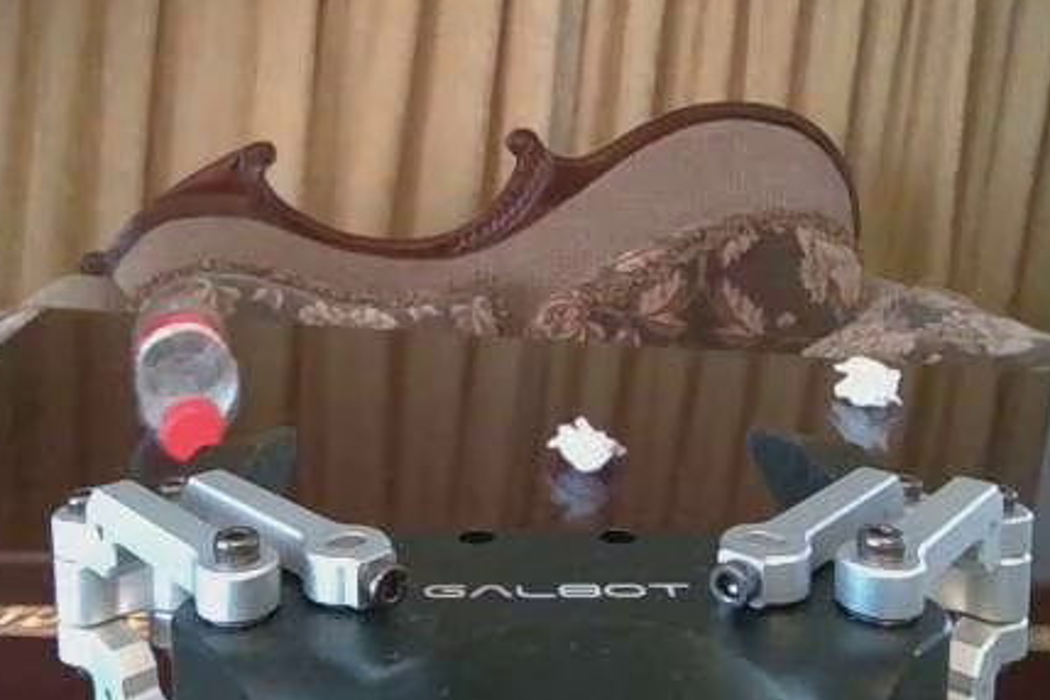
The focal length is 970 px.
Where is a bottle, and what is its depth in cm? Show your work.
Pixel: (187, 373)
Edge pixels: (135, 387), (241, 387)
Apparent size = 241 − 135 = 106 px
Physical size ≈ 6.1 cm
Distance = focal length × physical size ÷ apparent size = 970 × 6.1 ÷ 106 = 55.8 cm
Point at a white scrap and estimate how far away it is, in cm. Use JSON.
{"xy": [586, 446], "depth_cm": 60.4}
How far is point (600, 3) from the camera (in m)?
2.63
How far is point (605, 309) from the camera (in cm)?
186.2
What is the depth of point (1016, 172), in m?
2.87
